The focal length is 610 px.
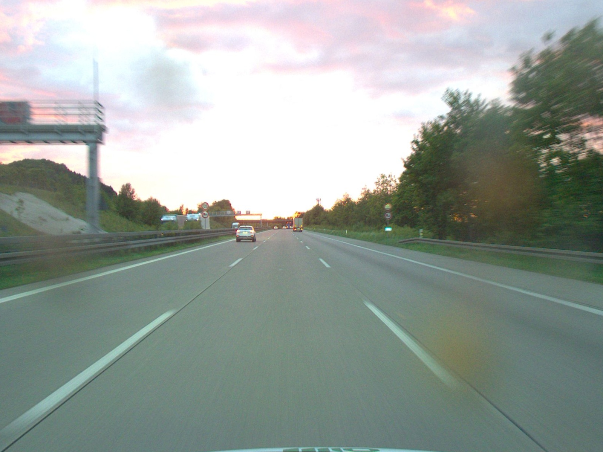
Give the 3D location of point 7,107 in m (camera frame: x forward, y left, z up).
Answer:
(28.50, 13.81, 5.30)

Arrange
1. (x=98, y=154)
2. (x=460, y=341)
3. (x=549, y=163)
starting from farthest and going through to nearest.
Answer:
1. (x=549, y=163)
2. (x=98, y=154)
3. (x=460, y=341)

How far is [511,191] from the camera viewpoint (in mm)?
35489

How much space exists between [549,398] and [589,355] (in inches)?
94.5

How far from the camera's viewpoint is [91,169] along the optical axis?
27673 mm

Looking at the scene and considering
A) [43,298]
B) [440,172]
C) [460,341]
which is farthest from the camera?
[440,172]

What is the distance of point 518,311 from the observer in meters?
11.3

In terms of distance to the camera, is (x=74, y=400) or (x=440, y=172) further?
(x=440, y=172)

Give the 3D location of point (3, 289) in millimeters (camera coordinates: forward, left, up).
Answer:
(14473, 7086, -1454)

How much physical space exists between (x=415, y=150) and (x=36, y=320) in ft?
156

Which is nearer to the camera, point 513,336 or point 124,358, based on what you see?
point 124,358

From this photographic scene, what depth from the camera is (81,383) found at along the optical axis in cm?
599

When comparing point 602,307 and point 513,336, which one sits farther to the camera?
point 602,307

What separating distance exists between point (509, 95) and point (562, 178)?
6852mm

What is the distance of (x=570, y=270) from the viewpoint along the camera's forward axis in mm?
19448

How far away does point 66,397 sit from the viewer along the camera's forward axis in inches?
217

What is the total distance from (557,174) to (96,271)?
82.6 ft

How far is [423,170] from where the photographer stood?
172 ft

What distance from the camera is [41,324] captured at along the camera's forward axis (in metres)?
9.48

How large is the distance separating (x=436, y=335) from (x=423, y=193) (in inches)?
1900

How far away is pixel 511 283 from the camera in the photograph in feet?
54.9

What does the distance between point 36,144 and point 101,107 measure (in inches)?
134

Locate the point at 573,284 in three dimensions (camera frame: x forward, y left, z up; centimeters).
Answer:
(1650, -736, -151)
